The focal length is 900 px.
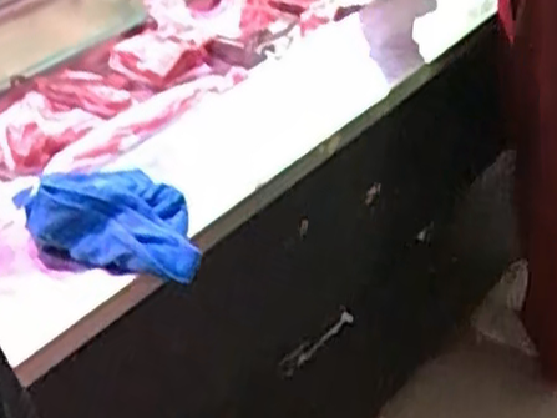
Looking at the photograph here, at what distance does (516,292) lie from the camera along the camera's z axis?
1.497 meters

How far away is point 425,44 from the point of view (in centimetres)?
155.9

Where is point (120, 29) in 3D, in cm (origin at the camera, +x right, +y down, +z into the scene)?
(-5.7, -6.5, 33.0)

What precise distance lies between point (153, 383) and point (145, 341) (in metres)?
0.057

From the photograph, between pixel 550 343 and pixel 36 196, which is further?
pixel 550 343

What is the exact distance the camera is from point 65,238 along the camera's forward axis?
2.993 ft

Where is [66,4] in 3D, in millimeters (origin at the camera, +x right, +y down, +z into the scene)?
(-78, -76, 341)

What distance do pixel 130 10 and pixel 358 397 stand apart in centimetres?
84.9

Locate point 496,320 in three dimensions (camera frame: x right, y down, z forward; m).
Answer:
(0.400, 0.204, 1.620)

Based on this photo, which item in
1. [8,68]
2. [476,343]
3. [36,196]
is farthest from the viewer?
[476,343]

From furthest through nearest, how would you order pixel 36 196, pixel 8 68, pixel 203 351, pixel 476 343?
pixel 476 343 > pixel 203 351 > pixel 36 196 > pixel 8 68

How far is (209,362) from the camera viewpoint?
1060mm

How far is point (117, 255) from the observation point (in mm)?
913

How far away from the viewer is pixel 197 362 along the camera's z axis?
107.4 cm

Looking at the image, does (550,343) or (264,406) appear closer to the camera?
(264,406)

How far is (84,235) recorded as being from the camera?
0.910 m

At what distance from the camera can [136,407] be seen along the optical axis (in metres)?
1.096

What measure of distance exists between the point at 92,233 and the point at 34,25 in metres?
0.559

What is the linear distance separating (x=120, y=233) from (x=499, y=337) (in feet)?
3.159

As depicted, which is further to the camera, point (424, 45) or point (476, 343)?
point (476, 343)

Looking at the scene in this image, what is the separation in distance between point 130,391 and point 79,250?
25.4 cm

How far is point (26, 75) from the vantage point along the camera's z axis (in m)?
0.392

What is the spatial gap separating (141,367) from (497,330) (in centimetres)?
79.0
